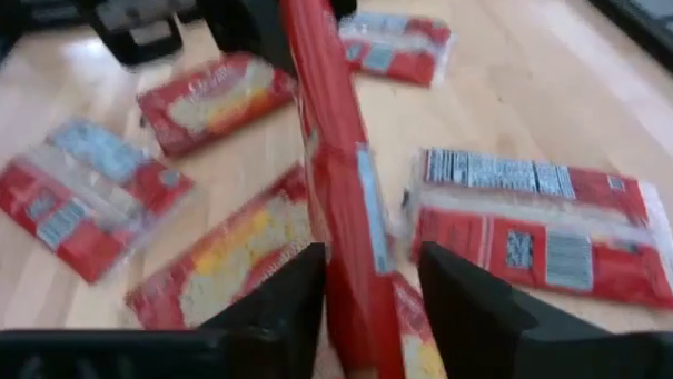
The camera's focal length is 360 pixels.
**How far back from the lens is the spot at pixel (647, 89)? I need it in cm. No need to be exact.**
33 cm

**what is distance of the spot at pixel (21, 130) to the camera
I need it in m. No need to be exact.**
0.35 m

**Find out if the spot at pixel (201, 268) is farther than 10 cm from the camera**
Yes

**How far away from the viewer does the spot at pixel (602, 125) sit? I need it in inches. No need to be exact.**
12 in

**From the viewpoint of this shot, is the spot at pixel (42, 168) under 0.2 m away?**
No

